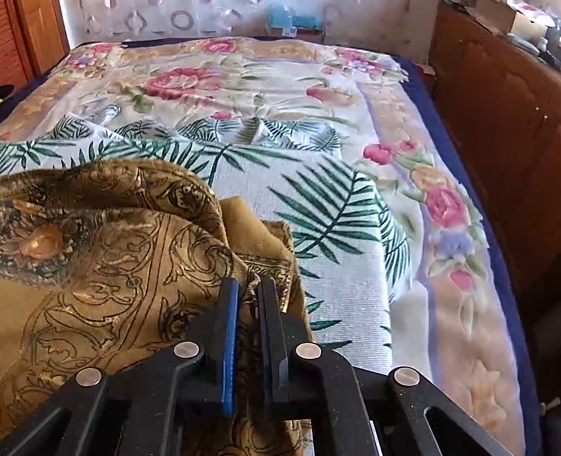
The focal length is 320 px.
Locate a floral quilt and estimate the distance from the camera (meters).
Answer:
[230,90], 0.985 meters

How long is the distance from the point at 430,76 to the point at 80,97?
177.9 cm

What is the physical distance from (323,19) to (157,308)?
1913mm

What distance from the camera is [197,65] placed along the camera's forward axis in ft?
3.572

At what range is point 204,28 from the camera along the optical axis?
1.642 meters

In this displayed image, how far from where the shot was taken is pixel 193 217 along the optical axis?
0.524 ft

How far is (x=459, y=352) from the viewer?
1.684 ft

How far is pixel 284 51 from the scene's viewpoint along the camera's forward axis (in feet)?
3.823

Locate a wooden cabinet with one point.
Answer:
(549,146)

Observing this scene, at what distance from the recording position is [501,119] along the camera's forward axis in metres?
1.051

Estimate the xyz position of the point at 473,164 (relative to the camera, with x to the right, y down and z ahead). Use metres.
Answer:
(0.902, -0.280, 1.292)

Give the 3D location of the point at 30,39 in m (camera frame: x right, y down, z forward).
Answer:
(-0.982, -0.756, 0.840)

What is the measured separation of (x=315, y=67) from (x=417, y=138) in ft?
1.574

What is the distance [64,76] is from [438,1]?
6.493 feet

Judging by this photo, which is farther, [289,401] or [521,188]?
[521,188]

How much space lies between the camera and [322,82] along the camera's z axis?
104.8 centimetres

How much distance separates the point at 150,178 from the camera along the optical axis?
6.37 inches

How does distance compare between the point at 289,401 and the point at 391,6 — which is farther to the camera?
the point at 391,6

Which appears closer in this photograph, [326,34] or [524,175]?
[524,175]
